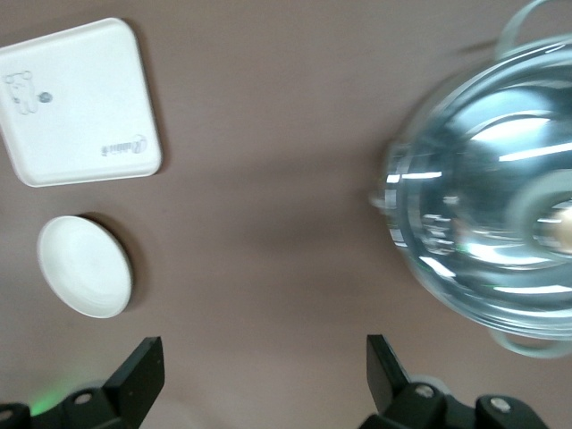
depth of the spot at x=144, y=203 (centimetres): 55
lens-to-spot at x=383, y=68 distance (centimetres): 39
the spot at x=539, y=353 distance from lens (centimetres): 33
Distance (the spot at x=115, y=381, the spot at x=92, y=271) (centimetres): 60
